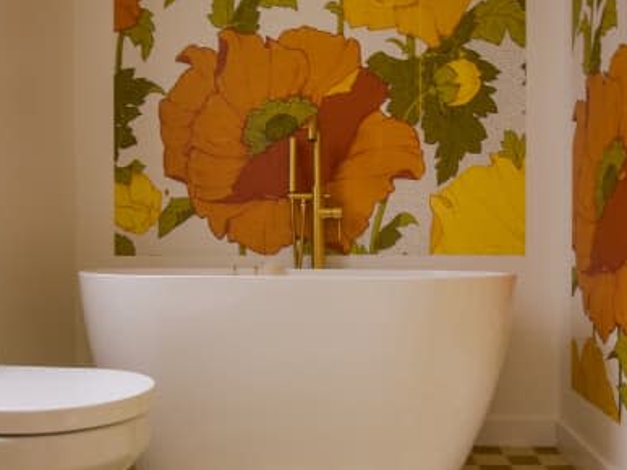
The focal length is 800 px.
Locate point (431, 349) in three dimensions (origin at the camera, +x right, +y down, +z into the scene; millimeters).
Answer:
(283, 275, 1912)

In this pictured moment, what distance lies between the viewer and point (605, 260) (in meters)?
2.22

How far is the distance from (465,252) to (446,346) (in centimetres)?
82

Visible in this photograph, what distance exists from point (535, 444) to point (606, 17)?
4.49ft

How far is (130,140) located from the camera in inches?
109

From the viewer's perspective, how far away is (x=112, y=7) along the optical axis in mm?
2796

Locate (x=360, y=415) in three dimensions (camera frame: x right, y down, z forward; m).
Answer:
(0.11, 0.44, 1.92)

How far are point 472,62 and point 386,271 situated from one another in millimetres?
756

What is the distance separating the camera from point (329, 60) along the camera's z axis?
2.74 meters

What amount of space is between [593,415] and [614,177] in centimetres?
69

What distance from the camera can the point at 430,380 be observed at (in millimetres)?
1923

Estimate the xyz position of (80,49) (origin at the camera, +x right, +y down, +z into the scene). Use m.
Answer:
(-0.79, -0.63, 2.79)

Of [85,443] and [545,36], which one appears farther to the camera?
[545,36]

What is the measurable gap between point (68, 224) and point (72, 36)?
2.10ft

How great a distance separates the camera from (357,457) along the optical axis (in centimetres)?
195

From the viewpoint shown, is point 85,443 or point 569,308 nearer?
point 85,443

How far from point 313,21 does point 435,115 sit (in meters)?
0.52

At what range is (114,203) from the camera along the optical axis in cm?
276

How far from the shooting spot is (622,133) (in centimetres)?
209

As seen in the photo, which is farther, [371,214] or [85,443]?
[371,214]

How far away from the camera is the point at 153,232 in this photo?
2.75m
